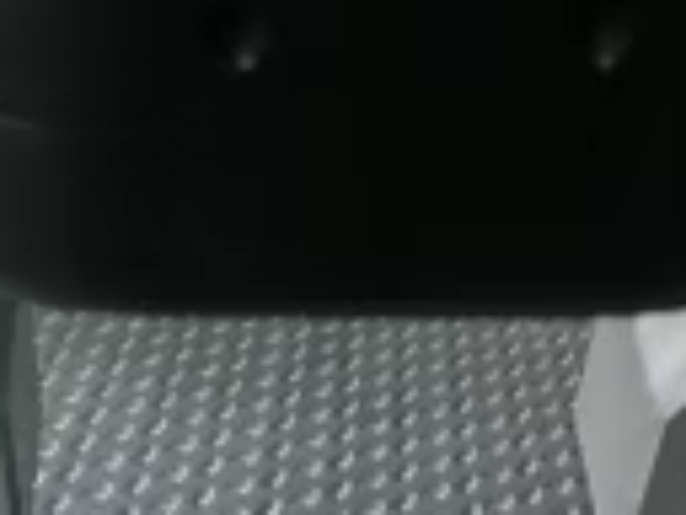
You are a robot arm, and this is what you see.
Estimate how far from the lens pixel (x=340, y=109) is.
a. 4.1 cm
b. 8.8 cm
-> b
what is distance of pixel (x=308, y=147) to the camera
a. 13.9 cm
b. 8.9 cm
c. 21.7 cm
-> b
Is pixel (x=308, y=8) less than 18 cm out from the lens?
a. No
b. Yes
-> b
